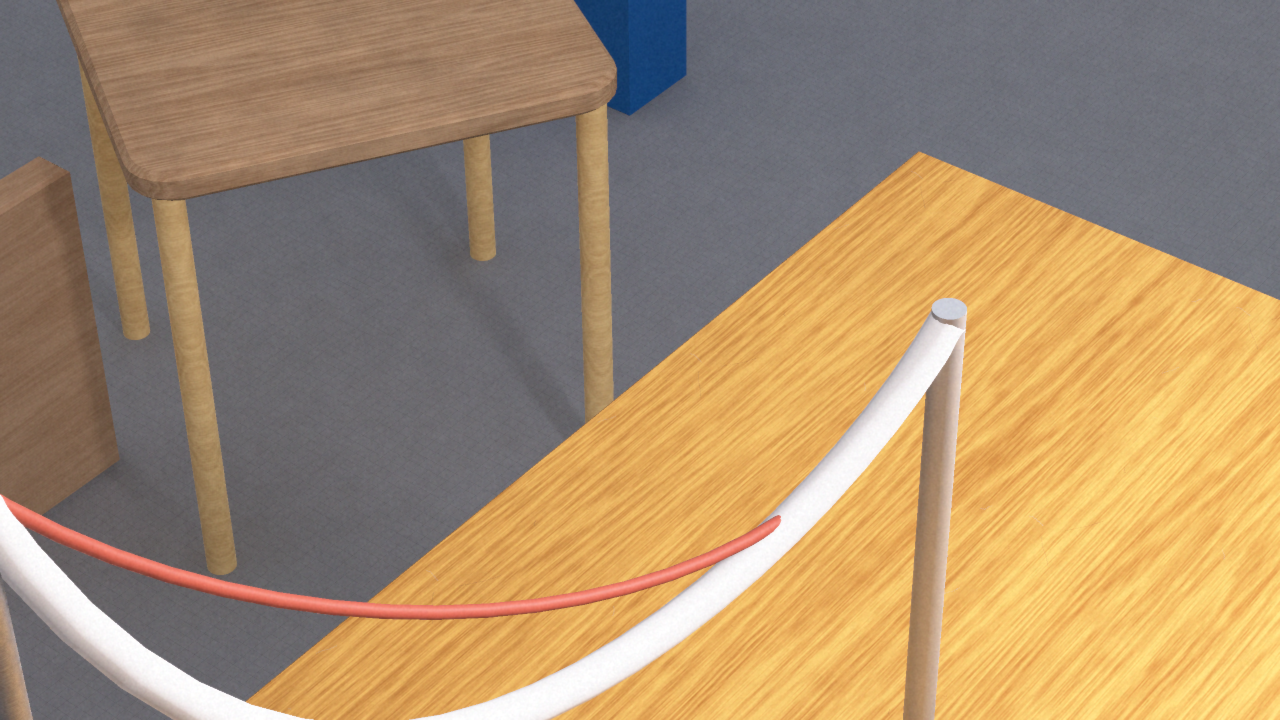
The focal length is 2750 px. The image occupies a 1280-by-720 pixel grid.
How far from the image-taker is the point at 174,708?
0.836m

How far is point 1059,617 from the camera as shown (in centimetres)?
127.9

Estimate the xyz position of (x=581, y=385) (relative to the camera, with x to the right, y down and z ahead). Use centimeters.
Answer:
(-6.0, 2.6, 279.5)

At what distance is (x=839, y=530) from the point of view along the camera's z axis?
1.327 metres

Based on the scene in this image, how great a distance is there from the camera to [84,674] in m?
2.484

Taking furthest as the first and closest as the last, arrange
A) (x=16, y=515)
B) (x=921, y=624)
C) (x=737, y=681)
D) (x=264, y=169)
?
(x=264, y=169) > (x=737, y=681) > (x=921, y=624) > (x=16, y=515)

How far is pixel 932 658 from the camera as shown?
3.540 ft

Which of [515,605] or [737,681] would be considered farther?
[737,681]

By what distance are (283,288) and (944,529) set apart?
6.429 feet

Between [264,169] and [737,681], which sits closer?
[737,681]

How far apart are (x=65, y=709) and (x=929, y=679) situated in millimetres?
1513

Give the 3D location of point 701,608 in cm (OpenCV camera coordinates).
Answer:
(2.2, 8.8, 97.2)

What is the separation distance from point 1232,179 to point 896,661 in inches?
75.40

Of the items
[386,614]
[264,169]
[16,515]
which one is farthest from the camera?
[264,169]

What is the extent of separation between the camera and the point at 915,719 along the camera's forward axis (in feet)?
3.610

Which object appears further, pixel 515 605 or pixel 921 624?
pixel 921 624

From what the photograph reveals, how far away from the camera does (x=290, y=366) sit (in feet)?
9.268

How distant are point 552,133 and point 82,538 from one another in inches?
93.95

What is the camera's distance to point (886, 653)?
126.2 centimetres

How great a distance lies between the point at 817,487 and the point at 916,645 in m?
0.124

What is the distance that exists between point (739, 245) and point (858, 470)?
6.568ft

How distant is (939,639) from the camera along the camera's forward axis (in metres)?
1.076

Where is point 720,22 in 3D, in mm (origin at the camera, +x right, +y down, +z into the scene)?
(98, -409, 3330)
